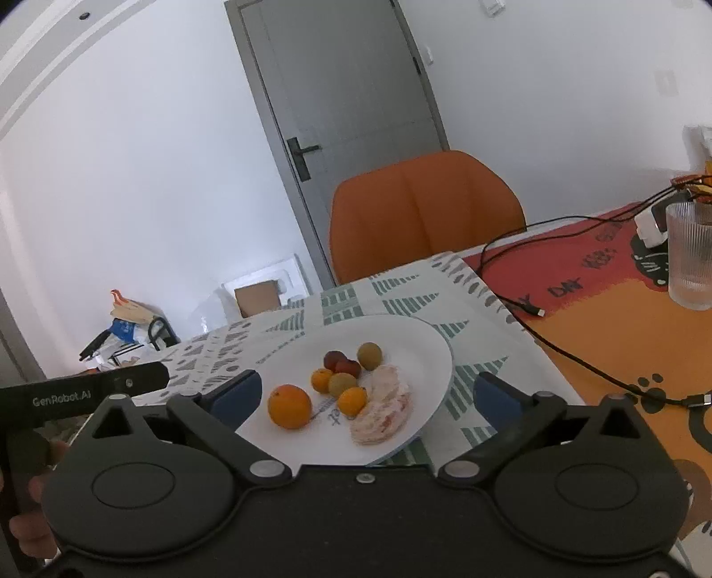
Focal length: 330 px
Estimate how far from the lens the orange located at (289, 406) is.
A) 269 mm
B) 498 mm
A)
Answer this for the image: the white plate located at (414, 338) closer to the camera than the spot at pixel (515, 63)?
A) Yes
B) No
A)
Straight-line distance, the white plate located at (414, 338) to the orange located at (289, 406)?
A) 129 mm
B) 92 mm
A)
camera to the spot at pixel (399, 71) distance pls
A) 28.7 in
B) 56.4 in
B)
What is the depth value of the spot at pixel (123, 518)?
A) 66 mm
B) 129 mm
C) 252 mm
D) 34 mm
D)
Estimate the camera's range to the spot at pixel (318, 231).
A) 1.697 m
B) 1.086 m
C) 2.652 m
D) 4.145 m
A)
